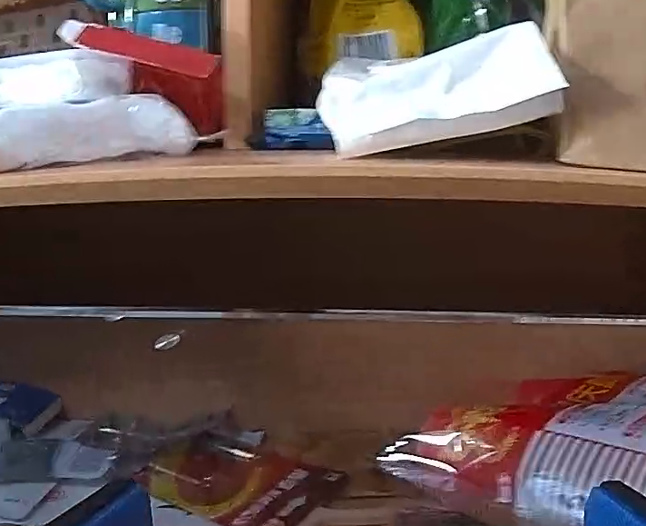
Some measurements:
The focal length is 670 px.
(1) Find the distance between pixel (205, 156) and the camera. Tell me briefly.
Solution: The depth is 34.2 centimeters.
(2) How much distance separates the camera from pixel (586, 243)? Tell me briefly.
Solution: Its depth is about 60.9 centimeters.
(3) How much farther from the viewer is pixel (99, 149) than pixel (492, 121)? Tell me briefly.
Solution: About 5.9 centimeters.
